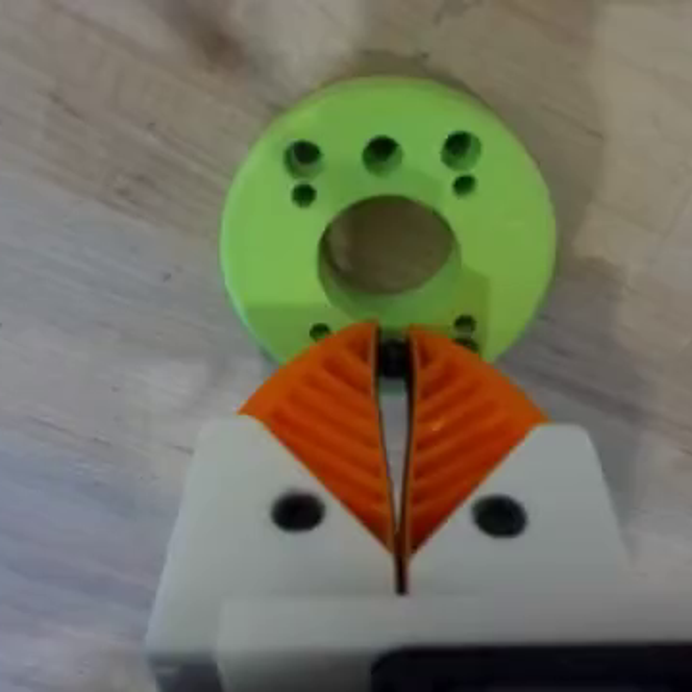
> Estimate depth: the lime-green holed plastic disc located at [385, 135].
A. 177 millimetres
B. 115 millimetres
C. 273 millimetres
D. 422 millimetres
A. 177 millimetres
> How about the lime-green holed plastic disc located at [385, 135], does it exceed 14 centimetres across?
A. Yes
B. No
B. No
